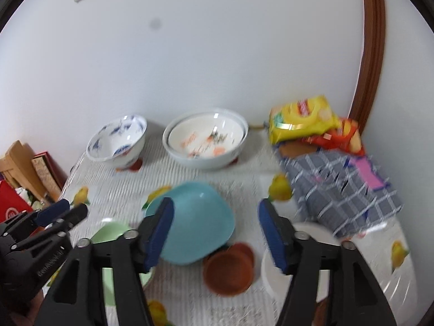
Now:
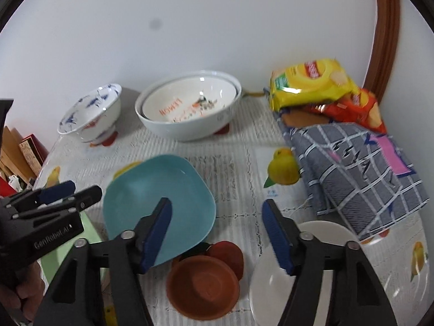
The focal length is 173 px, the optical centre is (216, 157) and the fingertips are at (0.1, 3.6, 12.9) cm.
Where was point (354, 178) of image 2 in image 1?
[334, 194]
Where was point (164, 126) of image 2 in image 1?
[186, 156]
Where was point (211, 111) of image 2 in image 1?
[223, 144]
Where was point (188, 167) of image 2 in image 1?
[211, 191]
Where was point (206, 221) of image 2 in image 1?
[227, 229]
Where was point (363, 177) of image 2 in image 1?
[341, 193]
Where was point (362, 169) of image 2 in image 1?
[341, 187]
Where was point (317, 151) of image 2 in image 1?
[303, 178]
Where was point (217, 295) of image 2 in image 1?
[238, 280]
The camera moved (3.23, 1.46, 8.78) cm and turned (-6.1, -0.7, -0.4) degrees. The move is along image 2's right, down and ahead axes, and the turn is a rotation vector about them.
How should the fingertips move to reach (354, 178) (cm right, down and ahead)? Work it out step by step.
In image 1: (334, 194)
Lens distortion: too large to triangulate
Depth by eye: about 18.3 cm
Right of the camera: about 19.3 cm
Down from the camera: about 2.9 cm
From the fingertips = (right, down, depth) - fingertips = (19.3, 2.9, 18.3) - (0.1, 3.6, 12.9) = (19.2, -0.7, 5.4) cm
Would closing now pinch that exact spot? no
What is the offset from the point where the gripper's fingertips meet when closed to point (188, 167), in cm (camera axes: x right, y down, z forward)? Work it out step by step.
In image 1: (211, 191)
Lens distortion: small
With the camera's turn undone = (211, 191) rotated by (6.1, 0.7, 0.4) degrees = (213, 172)
Shift in x = 213 - 188 = 25 px
Pixels from centre = 213 - 216 = -3 px
Depth = (focal length * move right - pixels from centre * move ahead) / shift = (173 * 3.23 - (-3) * 8.78) / 25 = (558.79 - (-26.34)) / 25 = 585.13 / 25 = 23.4 cm
Right of the camera = (x - centre x) * depth / focal length = (188 - 216) * 23.4 / 173 = -3.8 cm
Down from the camera = (y - centre y) * depth / focal length = (167 - 157) * 23.4 / 173 = 1.4 cm
From the fingertips = (right, down, depth) - fingertips = (-3.8, 1.4, 23.4) - (0.1, 3.6, 12.9) = (-3.9, -2.2, 10.5) cm
Would closing now pinch that exact spot? no
